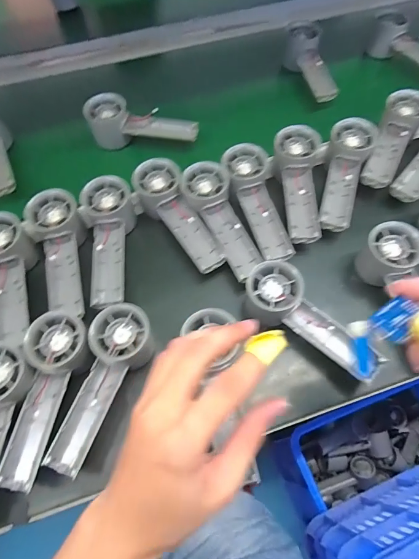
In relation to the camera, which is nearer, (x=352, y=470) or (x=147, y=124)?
(x=147, y=124)

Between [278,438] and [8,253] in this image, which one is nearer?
[8,253]

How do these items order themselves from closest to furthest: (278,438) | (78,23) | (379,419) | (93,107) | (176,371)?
(176,371)
(93,107)
(78,23)
(379,419)
(278,438)

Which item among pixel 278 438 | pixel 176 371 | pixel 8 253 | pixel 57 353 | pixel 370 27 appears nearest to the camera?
pixel 176 371

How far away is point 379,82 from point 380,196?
0.318 m

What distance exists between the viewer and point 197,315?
34.8 centimetres

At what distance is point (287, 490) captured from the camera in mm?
939

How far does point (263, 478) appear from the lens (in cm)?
96.2

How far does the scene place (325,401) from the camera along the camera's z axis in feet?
1.206

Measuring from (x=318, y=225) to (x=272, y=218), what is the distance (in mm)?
56

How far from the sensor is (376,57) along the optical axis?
60.6 centimetres

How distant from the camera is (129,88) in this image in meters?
1.077

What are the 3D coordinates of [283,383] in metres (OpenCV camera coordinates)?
(0.080, 0.113, 0.373)

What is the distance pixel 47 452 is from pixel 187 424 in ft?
0.681

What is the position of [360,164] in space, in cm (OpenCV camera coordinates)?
(19.3, -14.7, 44.2)

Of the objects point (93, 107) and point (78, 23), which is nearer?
point (93, 107)

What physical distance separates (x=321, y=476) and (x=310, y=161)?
0.751 meters

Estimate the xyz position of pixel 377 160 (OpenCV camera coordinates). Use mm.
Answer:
(235, -166, 482)

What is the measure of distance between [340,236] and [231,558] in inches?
16.48

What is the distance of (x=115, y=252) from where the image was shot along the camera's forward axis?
414mm

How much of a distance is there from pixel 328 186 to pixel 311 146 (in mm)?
58

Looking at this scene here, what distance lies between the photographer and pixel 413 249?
14.81 inches

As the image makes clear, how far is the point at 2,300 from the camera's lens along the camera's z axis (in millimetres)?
378
